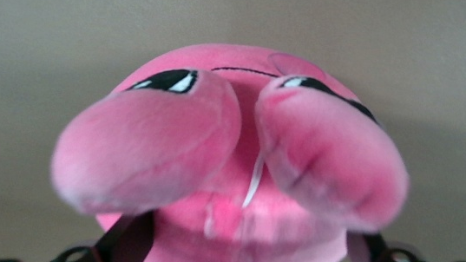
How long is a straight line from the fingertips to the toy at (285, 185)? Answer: 2.9 in
